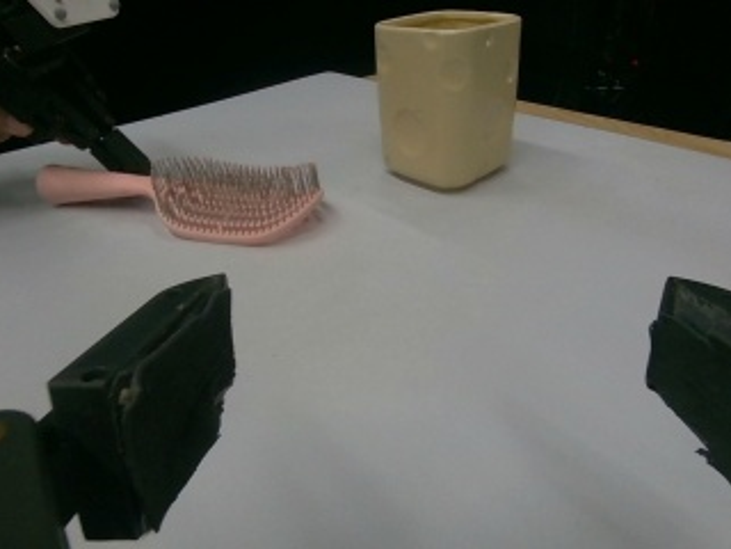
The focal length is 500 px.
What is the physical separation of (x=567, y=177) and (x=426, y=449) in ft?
0.87

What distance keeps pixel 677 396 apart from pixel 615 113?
196.7 cm

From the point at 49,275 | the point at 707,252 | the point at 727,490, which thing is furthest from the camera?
the point at 49,275

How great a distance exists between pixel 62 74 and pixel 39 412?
255mm

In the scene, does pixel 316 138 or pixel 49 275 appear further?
pixel 316 138

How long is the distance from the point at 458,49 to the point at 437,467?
24.4 cm

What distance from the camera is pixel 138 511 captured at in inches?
2.65

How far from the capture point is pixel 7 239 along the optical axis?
1.203ft

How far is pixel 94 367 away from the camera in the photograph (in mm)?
66

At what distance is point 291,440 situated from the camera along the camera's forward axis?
0.20 meters

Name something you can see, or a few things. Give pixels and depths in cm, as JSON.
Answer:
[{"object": "cup", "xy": [446, 94], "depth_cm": 31.8}, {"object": "brush", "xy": [213, 197], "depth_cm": 35.0}]

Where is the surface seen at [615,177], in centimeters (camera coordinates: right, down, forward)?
(18.8, -7.3, 36.2)

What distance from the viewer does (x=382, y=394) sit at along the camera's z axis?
212 mm

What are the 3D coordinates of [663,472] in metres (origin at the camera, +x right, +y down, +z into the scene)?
(0.105, 0.070, 0.169)

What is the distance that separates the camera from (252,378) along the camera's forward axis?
22.7cm

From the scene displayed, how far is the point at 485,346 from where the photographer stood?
23.0 cm

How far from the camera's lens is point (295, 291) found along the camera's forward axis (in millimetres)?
279

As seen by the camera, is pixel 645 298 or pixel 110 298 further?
pixel 110 298
